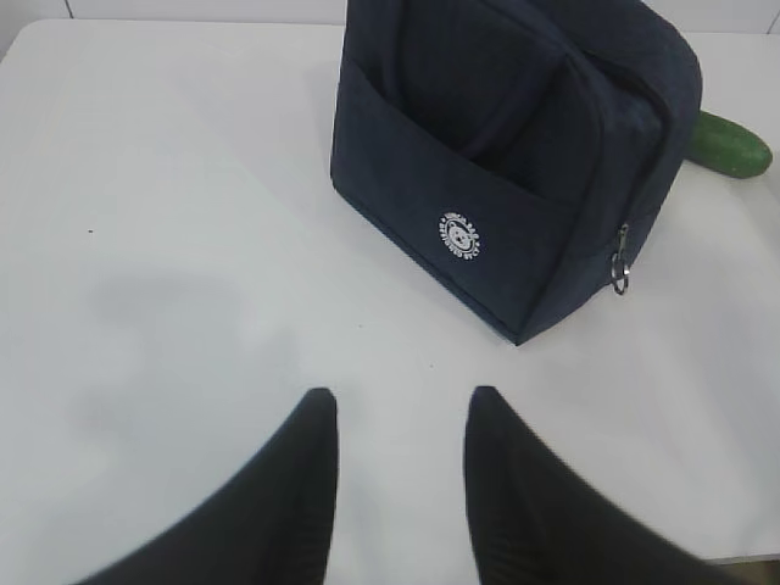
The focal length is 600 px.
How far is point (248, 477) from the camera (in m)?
0.085
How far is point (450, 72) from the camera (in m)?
0.343
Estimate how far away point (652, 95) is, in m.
0.309
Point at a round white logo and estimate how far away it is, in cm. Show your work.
Pixel: (458, 234)
Opposite edges: (441, 217), (477, 254)
Size in pixels = sqrt((477 - 441)**2 + (254 - 217)**2) = 52 px
Actual size ~ 3.4 cm
Depth = focal length * actual size / size in pixels = 600 * 3.4 / 52 = 39.2 cm
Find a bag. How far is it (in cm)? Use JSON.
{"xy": [513, 133], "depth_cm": 32.3}
